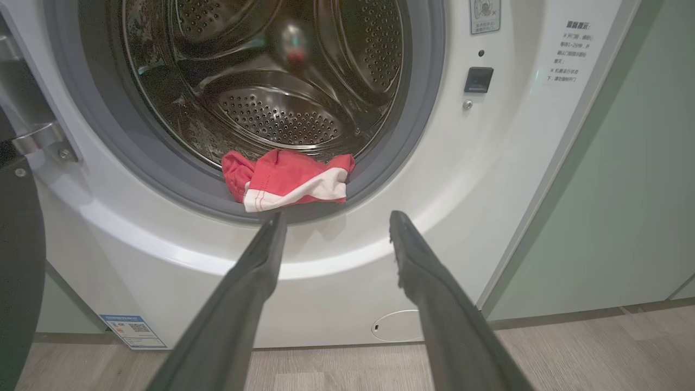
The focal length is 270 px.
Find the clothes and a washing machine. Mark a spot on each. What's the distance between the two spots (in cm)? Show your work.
Clothes: at (287, 178), depth ≈ 28.6 cm
Washing machine: at (488, 162), depth ≈ 27.3 cm
Offset in the image plane ≈ 20.9 cm
Depth offset = 28.6 − 27.3 = 1.3 cm
Total distance = √(offset in the image plane² + depth offset²) = √(20.9² + 1.3²) = 20.9 cm
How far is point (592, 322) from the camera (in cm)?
56.4
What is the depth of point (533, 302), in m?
0.45
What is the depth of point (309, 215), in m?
0.32
